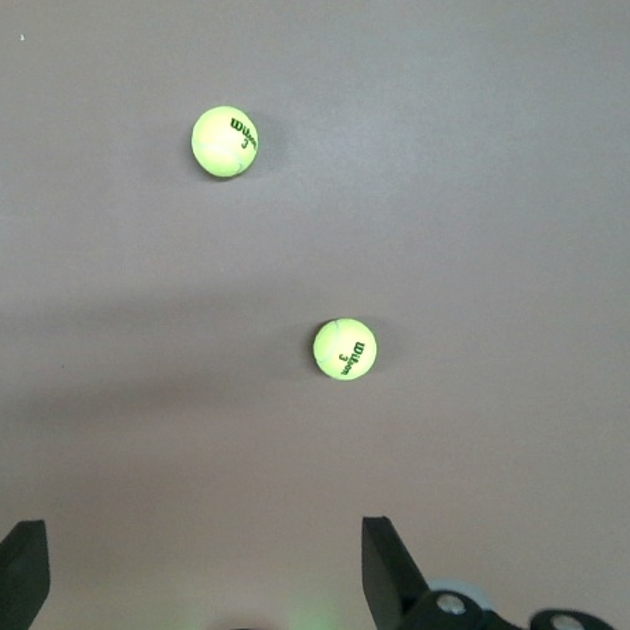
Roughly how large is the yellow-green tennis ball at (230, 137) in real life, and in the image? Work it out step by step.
Actual size ≈ 6.6 cm
Endpoints: (194, 156), (254, 126)
Size in pixels = sqrt((254 - 194)^2 + (156 - 126)^2) = 67 px
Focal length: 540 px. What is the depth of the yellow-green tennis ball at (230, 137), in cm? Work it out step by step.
Depth = focal length * actual size / size in pixels = 540 * 6.6 / 67 = 53.2 cm
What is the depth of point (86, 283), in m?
0.615
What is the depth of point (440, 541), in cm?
67.7
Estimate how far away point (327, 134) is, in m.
0.574
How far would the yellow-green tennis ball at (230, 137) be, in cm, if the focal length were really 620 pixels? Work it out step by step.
Depth = focal length * actual size / size in pixels = 620 * 6.6 / 67 = 61.1 cm
